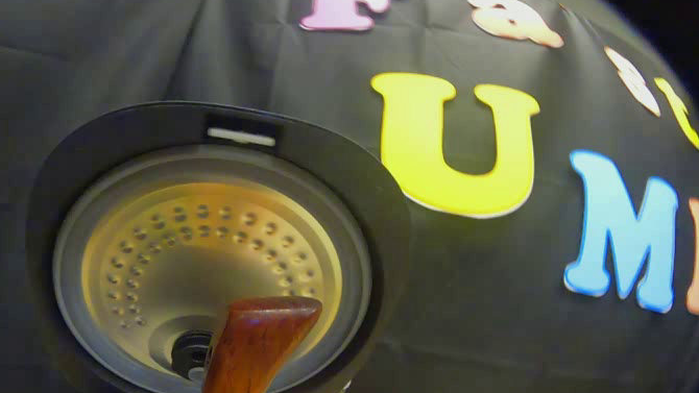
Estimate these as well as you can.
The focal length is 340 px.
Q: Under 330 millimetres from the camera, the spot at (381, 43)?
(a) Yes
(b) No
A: (b) No
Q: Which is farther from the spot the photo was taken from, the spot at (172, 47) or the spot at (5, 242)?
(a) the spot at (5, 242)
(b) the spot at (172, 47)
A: (b) the spot at (172, 47)
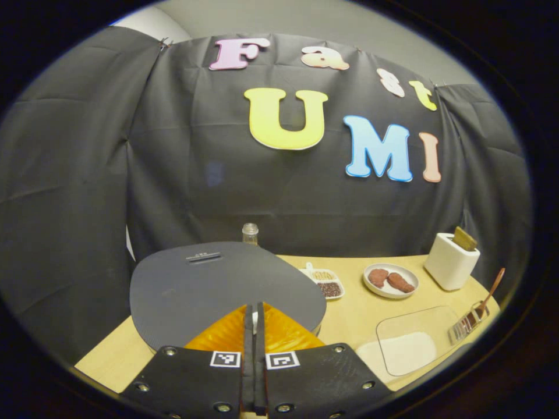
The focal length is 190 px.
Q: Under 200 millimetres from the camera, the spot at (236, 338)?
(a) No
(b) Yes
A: (b) Yes
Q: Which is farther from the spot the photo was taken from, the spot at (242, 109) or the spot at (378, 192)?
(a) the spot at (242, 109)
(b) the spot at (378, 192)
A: (b) the spot at (378, 192)
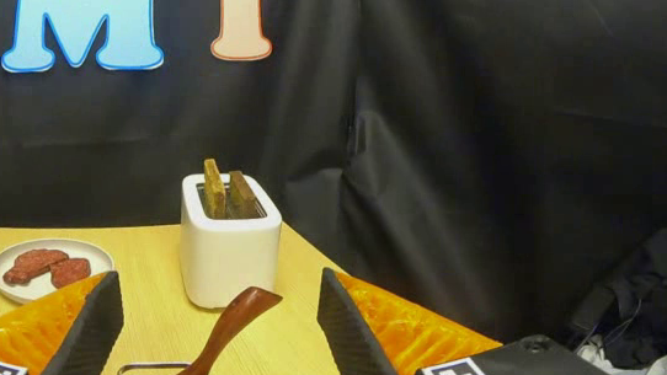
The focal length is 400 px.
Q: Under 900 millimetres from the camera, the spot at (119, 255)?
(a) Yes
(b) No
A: (a) Yes
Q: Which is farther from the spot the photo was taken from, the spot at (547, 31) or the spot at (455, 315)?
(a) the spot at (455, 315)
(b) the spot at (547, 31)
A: (a) the spot at (455, 315)
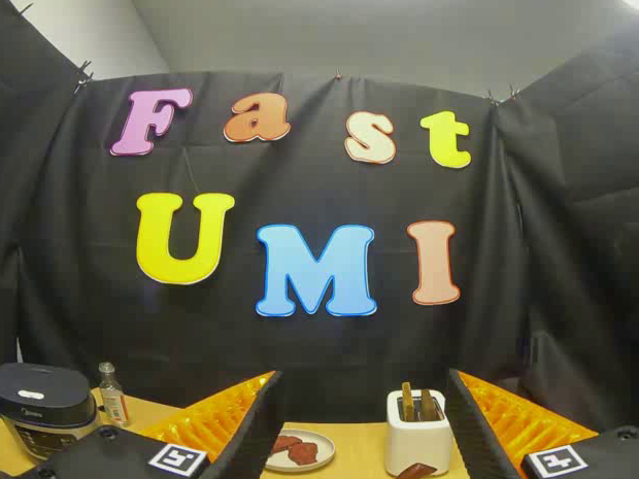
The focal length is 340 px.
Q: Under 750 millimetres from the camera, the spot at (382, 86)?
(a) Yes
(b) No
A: (b) No
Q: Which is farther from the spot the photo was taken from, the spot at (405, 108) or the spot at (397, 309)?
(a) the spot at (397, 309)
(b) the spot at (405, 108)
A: (b) the spot at (405, 108)
